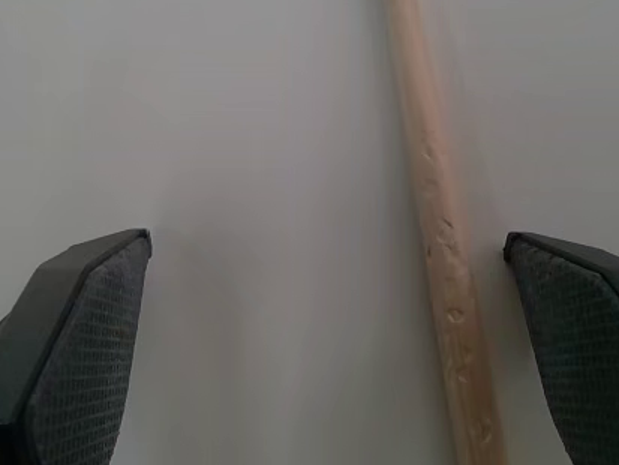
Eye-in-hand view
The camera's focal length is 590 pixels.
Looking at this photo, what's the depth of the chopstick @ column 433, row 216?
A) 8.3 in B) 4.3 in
B
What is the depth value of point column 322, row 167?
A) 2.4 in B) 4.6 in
B
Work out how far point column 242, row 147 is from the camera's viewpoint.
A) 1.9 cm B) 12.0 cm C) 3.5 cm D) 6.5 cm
B
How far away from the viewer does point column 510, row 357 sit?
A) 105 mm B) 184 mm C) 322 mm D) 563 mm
A
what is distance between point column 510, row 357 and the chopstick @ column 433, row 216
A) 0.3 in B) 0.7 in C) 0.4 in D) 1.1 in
D
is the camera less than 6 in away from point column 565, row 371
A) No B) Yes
B
